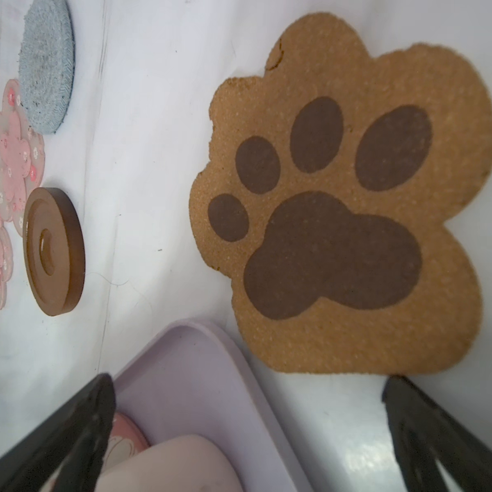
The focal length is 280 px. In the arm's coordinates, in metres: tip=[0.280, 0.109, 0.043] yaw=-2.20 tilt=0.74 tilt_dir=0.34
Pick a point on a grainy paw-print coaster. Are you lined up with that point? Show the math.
Grainy paw-print coaster: at (344, 203)
Spot straight below the gripper: (281, 356)
Offset right in the picture ≈ 0.024 m
Offset up in the picture ≈ 0.060 m
Picture right, in the arm's axes = (cos(yaw), sin(yaw)) = (cos(-2.20), sin(-2.20)) = (-0.589, -0.808)
Picture up, in the arm's axes = (-sin(yaw), cos(yaw)) = (0.808, -0.589)
Move = offset right × picture right + offset up × picture up = 0.024 × (-0.589, -0.808) + 0.060 × (0.808, -0.589) = (0.034, -0.055) m
Goal = tip + move = (0.280, 0.109) + (0.034, -0.055) = (0.314, 0.054) m
Length of the move = √(0.034² + (-0.055)²) = 0.065 m
Lined up (within 0.02 m)? 0.065 ≥ 0.02, so no
